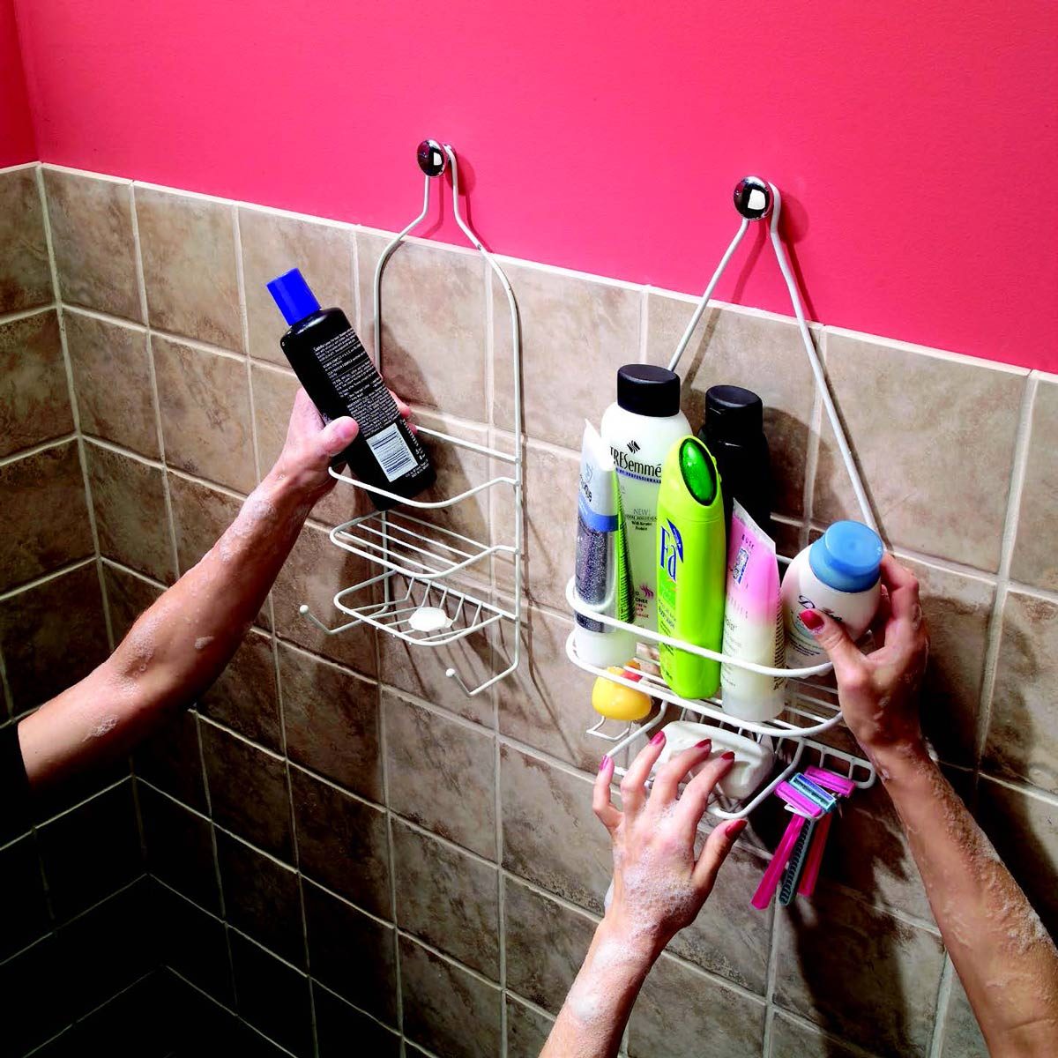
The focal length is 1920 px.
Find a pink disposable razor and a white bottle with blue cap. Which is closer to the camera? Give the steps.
Pink disposable razor: pixel (785, 842), depth ~ 151.9 cm
White bottle with blue cap: pixel (831, 587), depth ~ 135.7 cm
Compare the depths: 135.7 < 151.9
Closer: white bottle with blue cap
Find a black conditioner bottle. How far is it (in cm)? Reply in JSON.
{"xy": [350, 392], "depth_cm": 161.0}
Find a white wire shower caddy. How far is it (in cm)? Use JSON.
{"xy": [804, 684], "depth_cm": 149.3}
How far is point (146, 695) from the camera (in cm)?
181.0
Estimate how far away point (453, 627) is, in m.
1.767
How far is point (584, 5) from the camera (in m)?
1.454
